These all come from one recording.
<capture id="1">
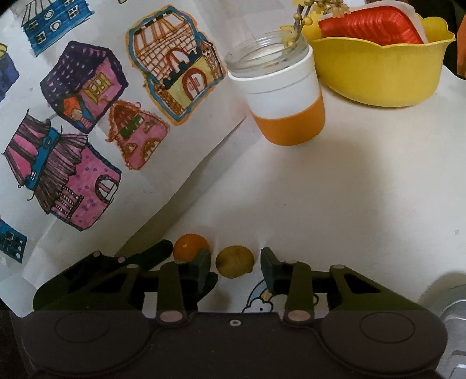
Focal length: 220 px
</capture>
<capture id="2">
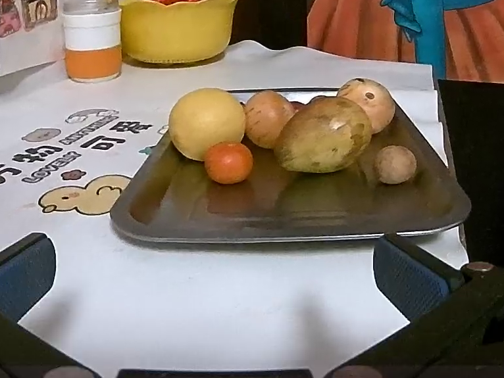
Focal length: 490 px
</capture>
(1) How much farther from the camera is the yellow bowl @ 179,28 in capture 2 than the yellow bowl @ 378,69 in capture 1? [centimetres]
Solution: 53.9 centimetres
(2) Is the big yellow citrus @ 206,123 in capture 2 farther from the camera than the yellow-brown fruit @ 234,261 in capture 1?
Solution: yes
